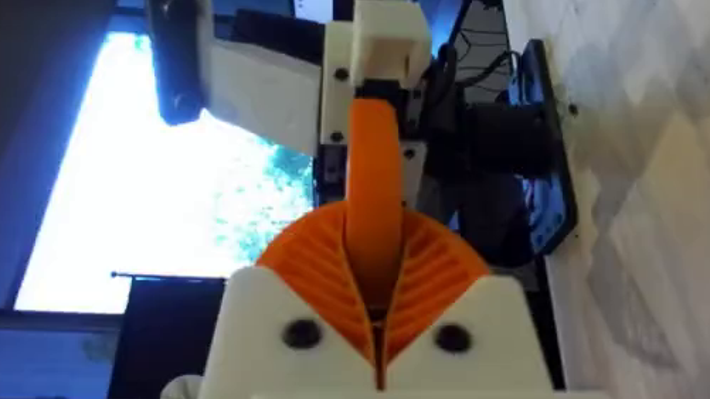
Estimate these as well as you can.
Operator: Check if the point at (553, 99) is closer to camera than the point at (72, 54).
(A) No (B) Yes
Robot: (B)
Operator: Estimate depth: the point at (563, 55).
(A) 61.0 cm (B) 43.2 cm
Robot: (B)
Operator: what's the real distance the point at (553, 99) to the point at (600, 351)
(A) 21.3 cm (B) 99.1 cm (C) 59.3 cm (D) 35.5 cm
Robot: (A)
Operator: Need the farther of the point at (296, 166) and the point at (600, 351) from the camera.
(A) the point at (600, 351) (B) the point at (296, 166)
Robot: (B)
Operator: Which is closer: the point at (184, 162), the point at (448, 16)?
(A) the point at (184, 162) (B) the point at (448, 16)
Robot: (B)
